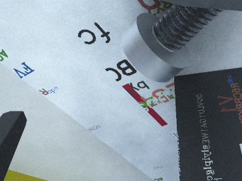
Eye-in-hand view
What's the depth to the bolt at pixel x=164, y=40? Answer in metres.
Depth: 0.109 m.

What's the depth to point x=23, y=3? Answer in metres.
Depth: 0.130 m.

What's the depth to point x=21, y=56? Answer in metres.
Depth: 0.154 m.

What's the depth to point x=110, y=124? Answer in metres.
Depth: 0.190 m.

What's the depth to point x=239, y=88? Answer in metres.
Depth: 0.132 m.

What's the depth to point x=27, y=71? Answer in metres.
Depth: 0.161 m.

